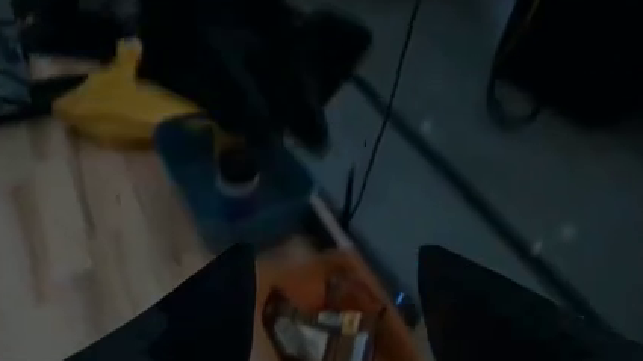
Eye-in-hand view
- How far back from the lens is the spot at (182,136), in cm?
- 64.4 cm.
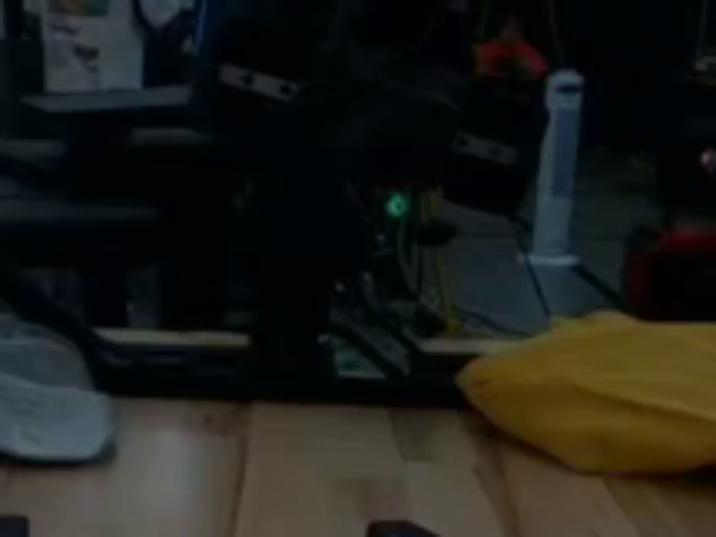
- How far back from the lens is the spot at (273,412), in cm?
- 73.7 cm.
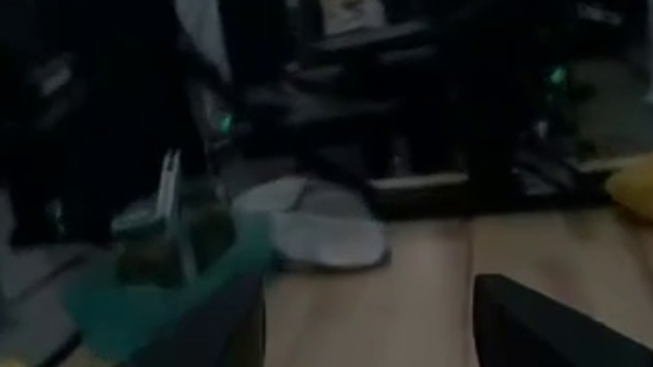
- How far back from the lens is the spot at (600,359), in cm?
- 7.5 cm.
